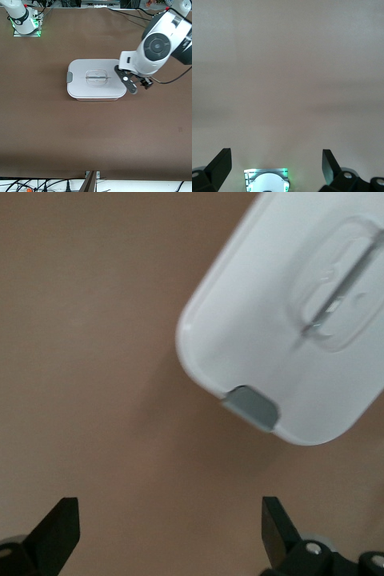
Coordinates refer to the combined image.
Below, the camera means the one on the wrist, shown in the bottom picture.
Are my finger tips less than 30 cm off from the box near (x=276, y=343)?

yep

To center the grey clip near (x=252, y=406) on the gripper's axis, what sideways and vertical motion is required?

7.2 cm to the right, then 3.0 cm up

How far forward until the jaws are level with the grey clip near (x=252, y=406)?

15.2 cm

